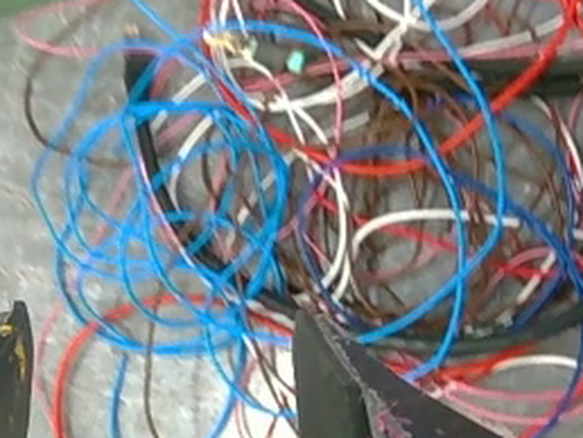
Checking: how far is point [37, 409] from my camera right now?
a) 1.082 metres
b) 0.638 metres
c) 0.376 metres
c) 0.376 metres
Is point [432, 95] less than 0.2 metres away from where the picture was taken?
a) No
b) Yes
a) No
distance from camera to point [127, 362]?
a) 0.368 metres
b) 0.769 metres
a) 0.368 metres
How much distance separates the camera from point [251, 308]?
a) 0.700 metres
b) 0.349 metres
b) 0.349 metres
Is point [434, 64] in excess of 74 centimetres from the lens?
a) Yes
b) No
b) No
